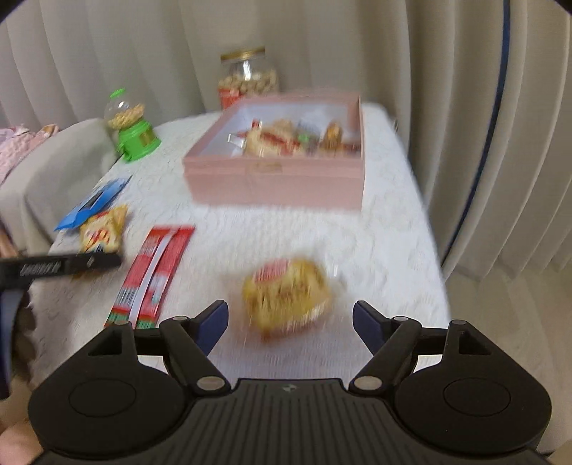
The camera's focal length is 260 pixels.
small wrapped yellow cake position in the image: (286, 297)
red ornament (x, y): Not found.
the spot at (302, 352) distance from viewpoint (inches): 7.7
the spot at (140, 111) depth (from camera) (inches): 16.8
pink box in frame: Y.
